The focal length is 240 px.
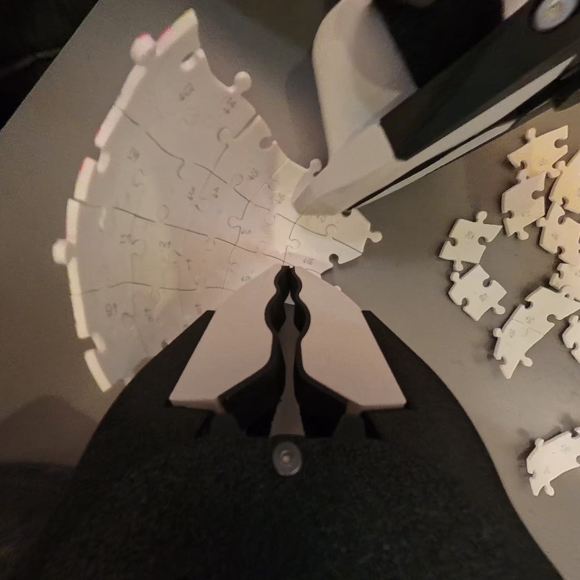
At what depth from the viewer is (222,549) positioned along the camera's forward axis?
38mm

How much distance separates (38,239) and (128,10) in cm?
13.3

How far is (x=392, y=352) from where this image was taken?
0.078 meters

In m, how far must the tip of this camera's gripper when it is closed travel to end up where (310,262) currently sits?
0.014

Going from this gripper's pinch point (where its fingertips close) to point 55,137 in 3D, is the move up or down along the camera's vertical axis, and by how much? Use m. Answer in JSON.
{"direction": "up", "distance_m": 0.072}

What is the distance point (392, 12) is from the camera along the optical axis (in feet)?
0.235

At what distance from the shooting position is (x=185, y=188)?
9.7cm

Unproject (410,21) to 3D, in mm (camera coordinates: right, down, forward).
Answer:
(34, -76, 69)

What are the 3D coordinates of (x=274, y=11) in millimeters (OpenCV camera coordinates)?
(-9, -158, 138)

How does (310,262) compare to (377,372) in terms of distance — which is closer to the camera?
(377,372)

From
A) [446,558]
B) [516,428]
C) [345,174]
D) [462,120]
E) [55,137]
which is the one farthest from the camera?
[516,428]

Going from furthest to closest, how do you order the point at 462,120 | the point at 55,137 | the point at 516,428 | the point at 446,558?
the point at 516,428
the point at 55,137
the point at 462,120
the point at 446,558

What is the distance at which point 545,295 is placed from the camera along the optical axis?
0.506 feet

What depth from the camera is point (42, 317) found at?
13.6 cm

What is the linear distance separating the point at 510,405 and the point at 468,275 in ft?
0.307

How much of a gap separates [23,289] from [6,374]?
0.049 m

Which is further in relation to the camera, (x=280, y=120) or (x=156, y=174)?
(x=280, y=120)

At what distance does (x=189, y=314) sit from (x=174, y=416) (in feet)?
0.210

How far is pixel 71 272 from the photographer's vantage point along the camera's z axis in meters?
0.066

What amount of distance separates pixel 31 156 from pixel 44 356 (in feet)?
0.360

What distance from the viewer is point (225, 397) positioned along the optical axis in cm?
6.4

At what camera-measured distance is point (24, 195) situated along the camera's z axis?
0.434 feet

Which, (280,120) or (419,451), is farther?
(280,120)

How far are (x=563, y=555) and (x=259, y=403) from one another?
0.273m

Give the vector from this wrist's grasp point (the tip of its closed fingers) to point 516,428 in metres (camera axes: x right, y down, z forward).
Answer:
(0.153, 0.104, 0.021)

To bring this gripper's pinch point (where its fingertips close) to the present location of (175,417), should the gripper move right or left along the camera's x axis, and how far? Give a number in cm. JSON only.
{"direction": "left", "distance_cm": 2.7}

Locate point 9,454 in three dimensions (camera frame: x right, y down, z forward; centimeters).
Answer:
(-15.9, 9.4, 13.8)
